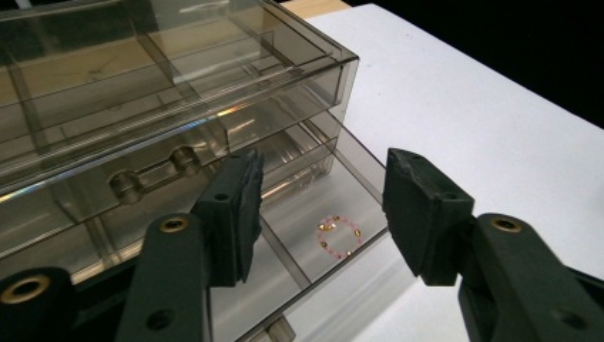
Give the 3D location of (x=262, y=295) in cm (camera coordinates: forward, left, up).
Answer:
(18.2, 2.3, -7.3)

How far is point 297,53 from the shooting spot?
0.19 m

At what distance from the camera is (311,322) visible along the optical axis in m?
0.17

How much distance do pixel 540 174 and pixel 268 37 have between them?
25.7 cm

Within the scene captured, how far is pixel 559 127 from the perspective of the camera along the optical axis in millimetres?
314

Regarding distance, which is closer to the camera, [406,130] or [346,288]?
[346,288]

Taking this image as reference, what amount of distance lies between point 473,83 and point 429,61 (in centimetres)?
5.6

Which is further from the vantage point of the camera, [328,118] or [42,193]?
[328,118]

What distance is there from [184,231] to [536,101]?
0.40 meters

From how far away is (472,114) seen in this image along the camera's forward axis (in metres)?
0.31

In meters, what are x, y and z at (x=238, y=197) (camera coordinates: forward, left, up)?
(0.080, 0.017, -0.007)

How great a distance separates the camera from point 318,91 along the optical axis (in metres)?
0.17

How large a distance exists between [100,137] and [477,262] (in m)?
0.13

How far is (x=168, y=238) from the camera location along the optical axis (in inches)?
2.68

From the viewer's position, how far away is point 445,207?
7.6 cm

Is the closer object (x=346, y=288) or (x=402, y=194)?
(x=402, y=194)

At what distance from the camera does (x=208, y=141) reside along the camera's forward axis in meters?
0.14

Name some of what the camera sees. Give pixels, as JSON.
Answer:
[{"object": "pink bead bracelet", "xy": [339, 235]}]
